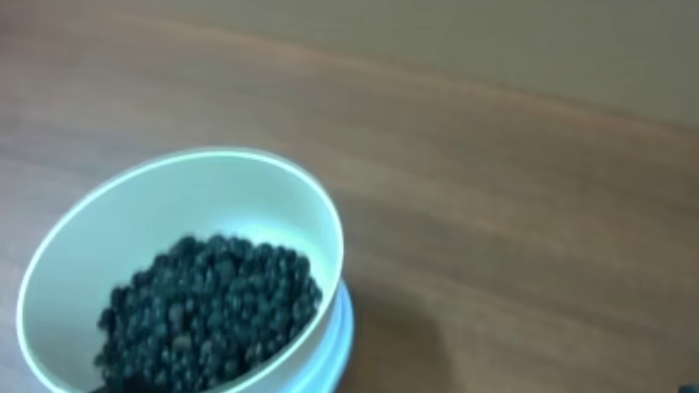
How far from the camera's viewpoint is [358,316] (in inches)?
15.26

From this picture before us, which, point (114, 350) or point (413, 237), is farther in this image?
point (413, 237)

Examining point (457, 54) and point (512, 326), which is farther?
point (457, 54)

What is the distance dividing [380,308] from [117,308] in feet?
0.539

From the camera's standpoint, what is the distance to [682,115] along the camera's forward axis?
47.1 cm

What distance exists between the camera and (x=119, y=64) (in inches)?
24.13

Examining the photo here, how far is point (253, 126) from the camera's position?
0.527 metres

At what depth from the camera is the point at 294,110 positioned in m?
0.536

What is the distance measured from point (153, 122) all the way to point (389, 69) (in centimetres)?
22.9

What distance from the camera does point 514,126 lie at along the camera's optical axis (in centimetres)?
49.2

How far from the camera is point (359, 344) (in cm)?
37.4

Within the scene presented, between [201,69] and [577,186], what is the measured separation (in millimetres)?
389

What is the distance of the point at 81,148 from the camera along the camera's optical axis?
0.531 metres

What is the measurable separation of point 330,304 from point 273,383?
1.91 inches

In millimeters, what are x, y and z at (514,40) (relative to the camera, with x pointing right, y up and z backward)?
(151, 143, -495)

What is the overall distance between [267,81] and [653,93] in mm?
366

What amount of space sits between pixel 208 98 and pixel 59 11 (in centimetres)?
27.0

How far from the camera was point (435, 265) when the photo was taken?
40.6cm

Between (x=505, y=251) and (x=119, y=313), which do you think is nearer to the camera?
(x=119, y=313)

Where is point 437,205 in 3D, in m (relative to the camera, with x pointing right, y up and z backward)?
(0.071, -0.007, -0.443)

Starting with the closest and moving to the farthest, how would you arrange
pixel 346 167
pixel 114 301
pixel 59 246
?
1. pixel 59 246
2. pixel 114 301
3. pixel 346 167

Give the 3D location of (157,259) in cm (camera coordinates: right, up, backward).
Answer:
(-12.1, -4.1, -37.4)

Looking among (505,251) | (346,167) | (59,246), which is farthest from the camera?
(346,167)
